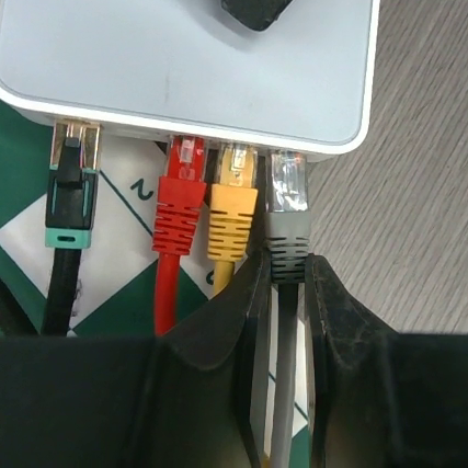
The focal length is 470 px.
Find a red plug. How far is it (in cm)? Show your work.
Position in the image: (182, 187)
Endpoints: (154, 233), (192, 237)
Span in pixels = √((192 - 154)² + (237 - 233)²) = 38 px
Actual span ≈ 1.1 cm
Distance = focal length × actual span / span in pixels = 470 × 1.1 / 38 = 13.6 cm
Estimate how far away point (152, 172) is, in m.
0.150
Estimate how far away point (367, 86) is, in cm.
14.2
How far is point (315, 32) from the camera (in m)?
0.138
